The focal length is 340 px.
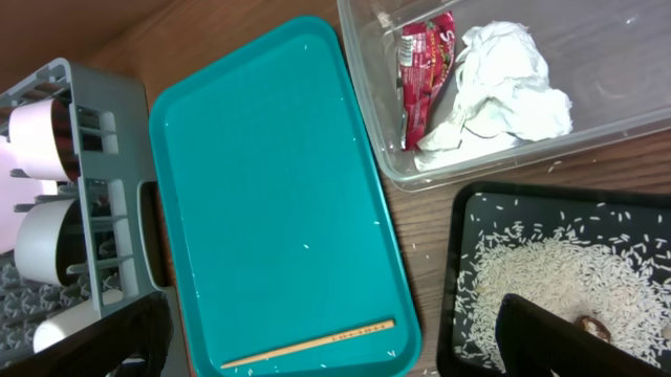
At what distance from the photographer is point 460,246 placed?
1.085ft

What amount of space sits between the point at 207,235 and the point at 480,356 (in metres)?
0.35

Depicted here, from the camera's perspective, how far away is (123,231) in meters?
0.44

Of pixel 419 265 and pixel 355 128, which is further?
pixel 355 128

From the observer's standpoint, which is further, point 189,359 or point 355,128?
point 189,359

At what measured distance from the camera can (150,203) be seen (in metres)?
0.48

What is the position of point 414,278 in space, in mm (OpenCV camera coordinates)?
(84, 93, 349)

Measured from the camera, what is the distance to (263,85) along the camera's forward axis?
1.406 feet

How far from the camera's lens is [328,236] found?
1.267 ft

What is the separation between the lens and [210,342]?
17.61 inches

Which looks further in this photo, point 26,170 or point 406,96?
point 26,170

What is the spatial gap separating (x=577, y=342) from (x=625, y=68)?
1.061 ft

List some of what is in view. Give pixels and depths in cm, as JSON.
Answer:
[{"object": "red wrapper", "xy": [425, 72], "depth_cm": 32.9}]

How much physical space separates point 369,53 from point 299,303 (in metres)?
0.28

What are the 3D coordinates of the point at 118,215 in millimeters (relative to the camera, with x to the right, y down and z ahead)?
(-276, 36, 437)

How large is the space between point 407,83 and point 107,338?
0.32 metres

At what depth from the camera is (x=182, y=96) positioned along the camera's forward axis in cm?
48.1

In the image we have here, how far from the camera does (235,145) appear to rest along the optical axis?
1.452 ft
